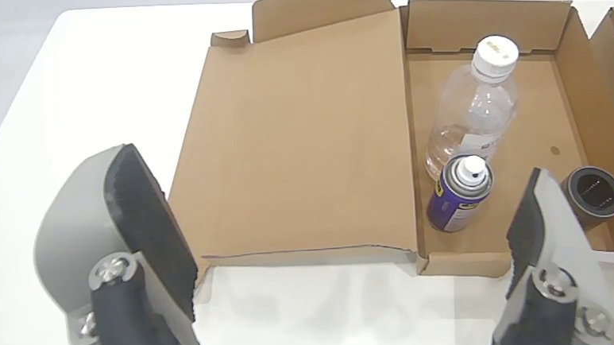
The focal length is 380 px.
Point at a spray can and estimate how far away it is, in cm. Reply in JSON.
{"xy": [463, 184], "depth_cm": 31.2}
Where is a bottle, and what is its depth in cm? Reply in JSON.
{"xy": [477, 106], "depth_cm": 30.3}
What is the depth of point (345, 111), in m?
0.420
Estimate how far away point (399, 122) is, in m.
0.389
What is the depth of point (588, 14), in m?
0.546
